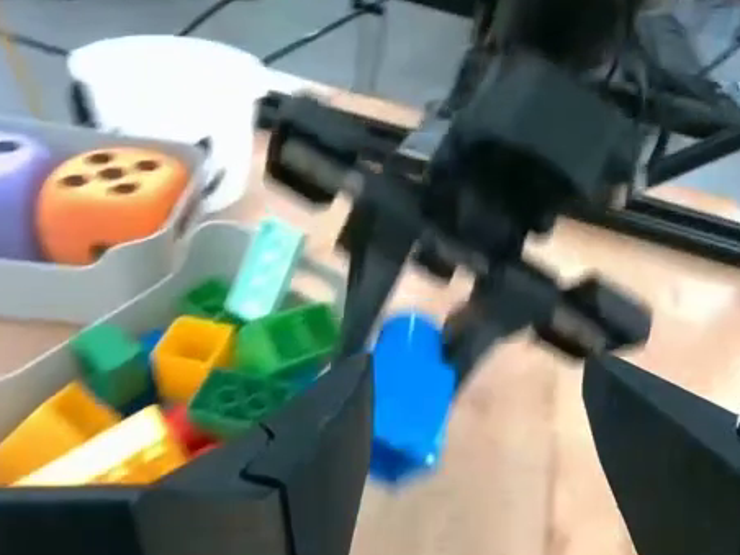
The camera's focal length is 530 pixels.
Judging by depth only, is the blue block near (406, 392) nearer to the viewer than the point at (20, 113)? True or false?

true

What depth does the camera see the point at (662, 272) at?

The depth is 52.4 cm.

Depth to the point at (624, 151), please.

Estimated at 18.4 cm.

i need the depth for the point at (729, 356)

Somewhere near 43.6 cm.

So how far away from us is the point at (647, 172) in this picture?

That's 53.9 cm.

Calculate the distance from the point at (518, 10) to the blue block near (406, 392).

About 15.7 cm apart.

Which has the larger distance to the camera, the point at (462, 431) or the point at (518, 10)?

The point at (462, 431) is farther.

